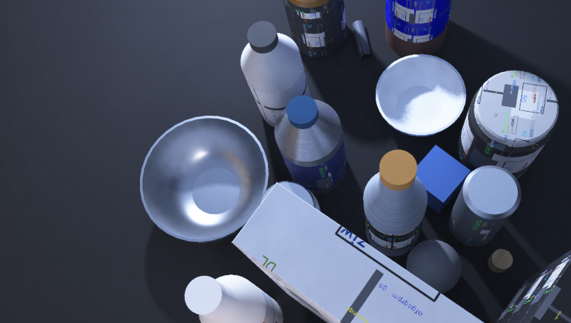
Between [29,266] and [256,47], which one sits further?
[29,266]

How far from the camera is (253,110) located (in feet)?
2.591

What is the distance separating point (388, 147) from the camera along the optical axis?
748 mm

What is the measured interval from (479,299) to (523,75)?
0.245 meters

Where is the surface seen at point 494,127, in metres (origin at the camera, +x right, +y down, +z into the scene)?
(0.202, -0.033, 0.600)

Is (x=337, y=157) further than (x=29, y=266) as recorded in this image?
No

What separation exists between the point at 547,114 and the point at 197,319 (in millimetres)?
435

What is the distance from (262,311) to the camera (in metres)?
0.577

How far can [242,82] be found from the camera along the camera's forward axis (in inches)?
31.69

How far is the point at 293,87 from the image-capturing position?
684 mm

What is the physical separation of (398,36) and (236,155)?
244 millimetres

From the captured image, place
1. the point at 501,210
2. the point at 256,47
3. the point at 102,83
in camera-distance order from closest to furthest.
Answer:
the point at 501,210, the point at 256,47, the point at 102,83

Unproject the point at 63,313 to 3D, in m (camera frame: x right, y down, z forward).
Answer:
(-0.264, 0.180, 0.738)

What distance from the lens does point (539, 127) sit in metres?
0.594

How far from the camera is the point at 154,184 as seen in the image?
0.735 metres

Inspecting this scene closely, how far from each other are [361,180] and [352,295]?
1.113 feet

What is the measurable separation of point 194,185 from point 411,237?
27.7 centimetres

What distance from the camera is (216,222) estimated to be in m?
0.741

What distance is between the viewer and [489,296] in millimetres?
676

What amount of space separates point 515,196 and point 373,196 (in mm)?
134

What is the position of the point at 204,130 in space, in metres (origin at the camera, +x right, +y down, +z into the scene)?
(-0.098, -0.038, 0.747)

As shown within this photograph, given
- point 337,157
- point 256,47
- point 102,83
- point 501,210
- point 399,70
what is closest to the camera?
point 501,210
